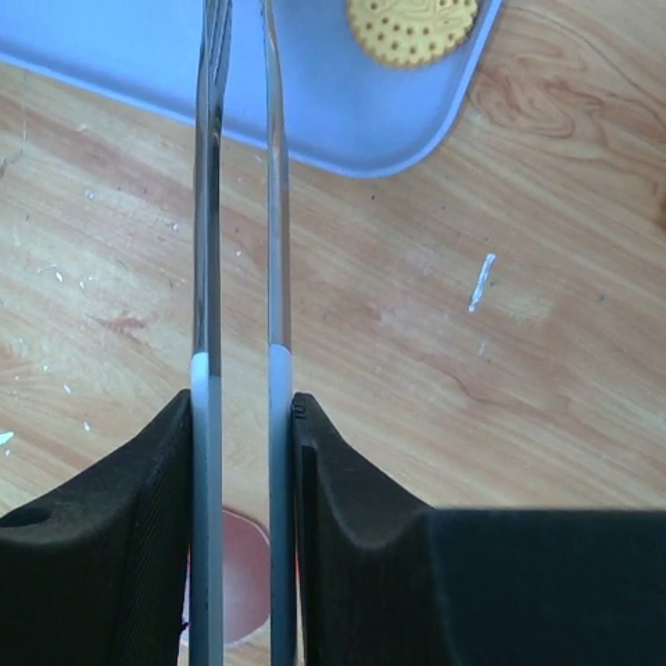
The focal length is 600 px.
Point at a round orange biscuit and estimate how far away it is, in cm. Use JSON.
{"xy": [410, 31], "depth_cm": 21.6}
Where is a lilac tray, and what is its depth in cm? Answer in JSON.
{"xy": [369, 111], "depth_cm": 23.4}
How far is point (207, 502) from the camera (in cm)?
12.2
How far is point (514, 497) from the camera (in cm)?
28.2
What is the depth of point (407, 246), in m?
0.252
